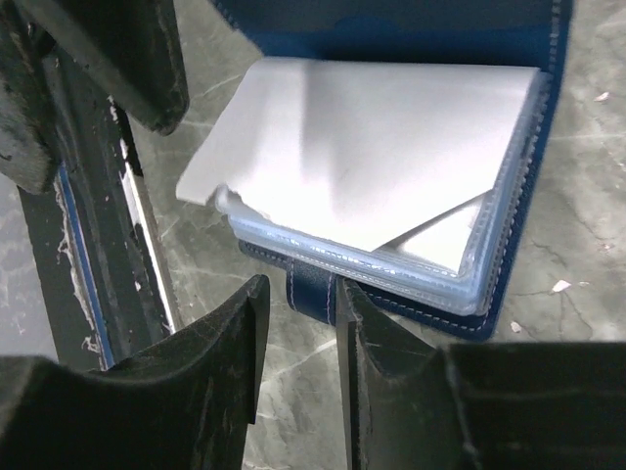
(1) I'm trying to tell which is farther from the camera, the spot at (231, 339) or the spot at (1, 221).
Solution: the spot at (1, 221)
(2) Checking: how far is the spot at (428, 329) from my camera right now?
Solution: 13.9 centimetres
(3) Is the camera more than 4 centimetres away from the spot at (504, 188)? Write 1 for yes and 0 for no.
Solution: 1
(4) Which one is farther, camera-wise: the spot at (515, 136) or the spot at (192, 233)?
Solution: the spot at (192, 233)
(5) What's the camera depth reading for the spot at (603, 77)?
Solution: 11.1 centimetres
